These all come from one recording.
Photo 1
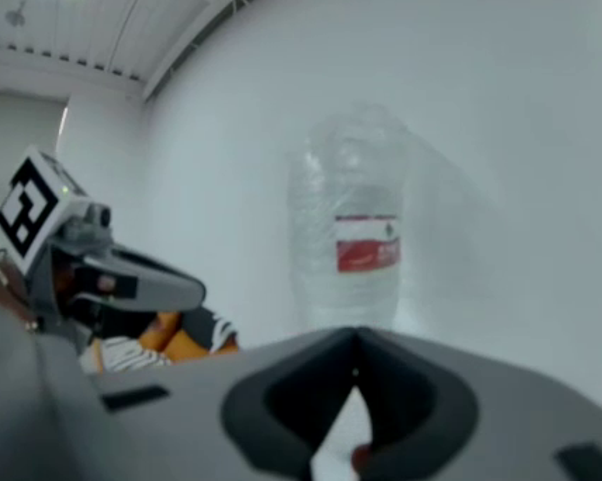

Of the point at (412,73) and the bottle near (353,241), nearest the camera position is the bottle near (353,241).
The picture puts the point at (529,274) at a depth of 31.5 cm.
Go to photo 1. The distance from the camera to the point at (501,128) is 32.7 cm.
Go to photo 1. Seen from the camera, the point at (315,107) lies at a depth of 69.7 cm.
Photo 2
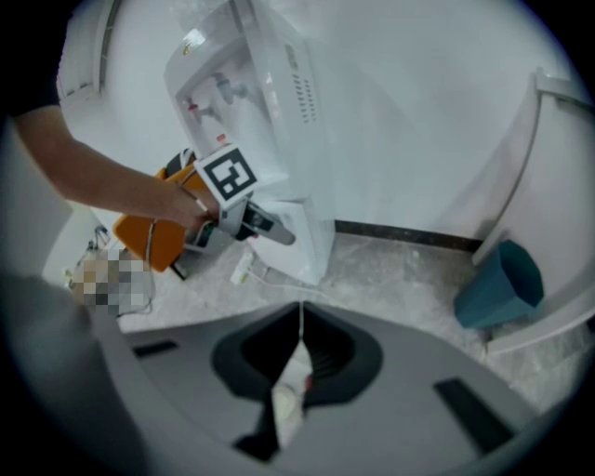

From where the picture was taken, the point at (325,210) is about 51.2 cm away.
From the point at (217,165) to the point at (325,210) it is 41.4 cm.
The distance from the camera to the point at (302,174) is 29.0 cm.
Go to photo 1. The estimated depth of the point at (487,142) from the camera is 35.7 cm.
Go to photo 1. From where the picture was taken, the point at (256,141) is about 91.8 cm away.
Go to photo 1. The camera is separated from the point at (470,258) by 41.1 cm.
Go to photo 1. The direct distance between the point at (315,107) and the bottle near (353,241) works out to 59.5 cm.
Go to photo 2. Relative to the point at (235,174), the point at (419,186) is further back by 24.8 cm.
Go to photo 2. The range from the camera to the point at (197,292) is 66.4 cm.
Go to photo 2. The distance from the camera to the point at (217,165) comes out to 14.7 cm.
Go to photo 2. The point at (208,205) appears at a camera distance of 16.7 cm.
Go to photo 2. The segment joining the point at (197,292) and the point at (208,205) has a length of 78.1 cm.
